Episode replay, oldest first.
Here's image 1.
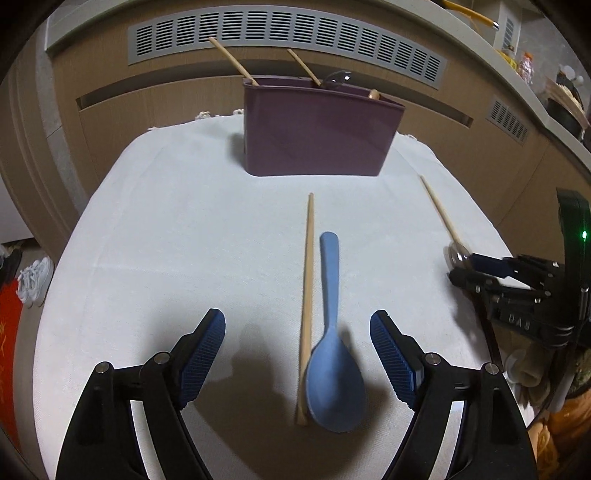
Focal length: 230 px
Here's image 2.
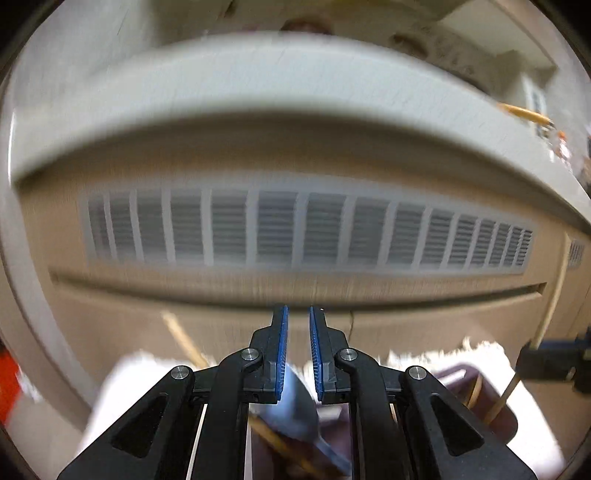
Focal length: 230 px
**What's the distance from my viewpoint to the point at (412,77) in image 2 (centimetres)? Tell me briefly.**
Depth: 11.3 cm.

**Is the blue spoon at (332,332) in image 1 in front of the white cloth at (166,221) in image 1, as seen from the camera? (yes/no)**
yes

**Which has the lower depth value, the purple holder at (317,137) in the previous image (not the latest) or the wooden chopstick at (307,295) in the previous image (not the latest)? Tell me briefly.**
Should be the wooden chopstick.

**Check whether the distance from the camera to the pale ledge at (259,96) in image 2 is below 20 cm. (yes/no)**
yes

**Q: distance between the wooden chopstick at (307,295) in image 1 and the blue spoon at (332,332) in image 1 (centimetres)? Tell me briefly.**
Somewhere around 3.3 cm.

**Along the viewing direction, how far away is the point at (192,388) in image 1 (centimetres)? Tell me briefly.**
The point at (192,388) in image 1 sits about 6.7 cm away.

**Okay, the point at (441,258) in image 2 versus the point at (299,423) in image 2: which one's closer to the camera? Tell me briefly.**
Going with the point at (299,423) in image 2.

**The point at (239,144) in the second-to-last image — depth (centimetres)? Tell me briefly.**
About 29.1 cm.

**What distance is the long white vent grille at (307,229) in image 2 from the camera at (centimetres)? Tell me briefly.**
It's 17.9 cm away.

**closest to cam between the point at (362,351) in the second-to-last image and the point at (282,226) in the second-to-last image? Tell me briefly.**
The point at (362,351) in the second-to-last image sits closer.

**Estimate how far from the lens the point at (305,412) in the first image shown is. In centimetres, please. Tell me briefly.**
10.9 cm, roughly.

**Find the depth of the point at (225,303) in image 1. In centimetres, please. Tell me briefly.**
Roughly 14.8 cm from the viewpoint.

